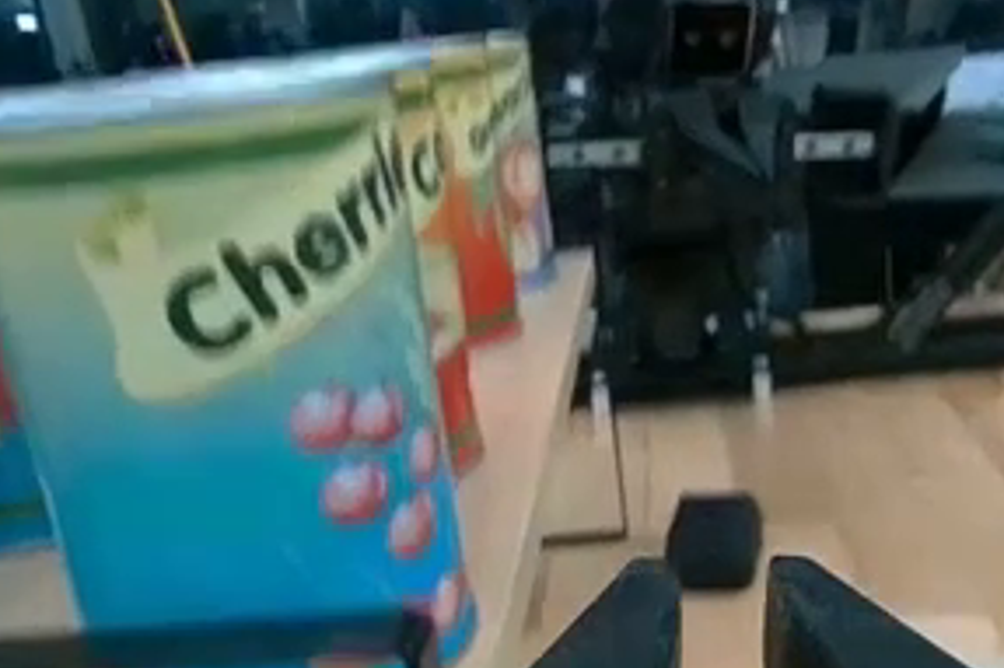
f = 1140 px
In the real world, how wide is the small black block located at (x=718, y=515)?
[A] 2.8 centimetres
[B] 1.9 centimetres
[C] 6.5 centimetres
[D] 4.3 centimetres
[D]
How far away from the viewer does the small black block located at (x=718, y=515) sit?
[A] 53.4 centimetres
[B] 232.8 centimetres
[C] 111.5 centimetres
[A]
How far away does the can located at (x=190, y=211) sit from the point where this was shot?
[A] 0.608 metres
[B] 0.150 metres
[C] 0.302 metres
[B]
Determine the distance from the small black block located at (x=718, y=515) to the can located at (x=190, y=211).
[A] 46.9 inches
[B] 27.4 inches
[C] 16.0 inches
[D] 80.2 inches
[C]
